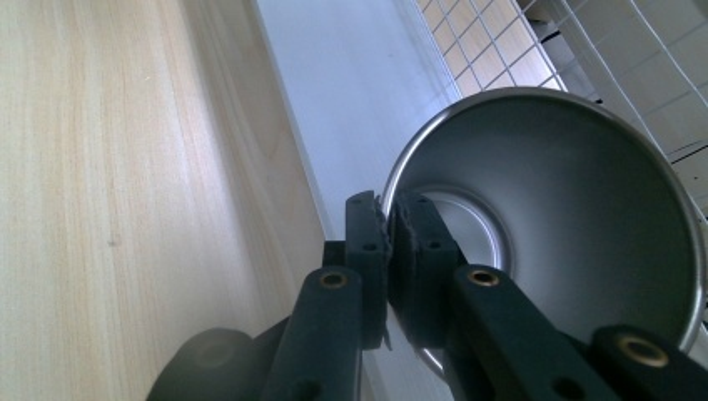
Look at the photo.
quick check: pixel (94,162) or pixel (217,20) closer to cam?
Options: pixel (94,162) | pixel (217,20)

pixel (94,162)

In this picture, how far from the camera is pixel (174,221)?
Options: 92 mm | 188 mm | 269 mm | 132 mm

188 mm

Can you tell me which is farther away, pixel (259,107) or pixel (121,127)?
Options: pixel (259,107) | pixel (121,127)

pixel (259,107)

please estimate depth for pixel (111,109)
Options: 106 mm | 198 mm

198 mm

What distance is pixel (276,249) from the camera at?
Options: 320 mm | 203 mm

203 mm

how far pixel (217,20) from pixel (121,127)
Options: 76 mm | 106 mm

106 mm

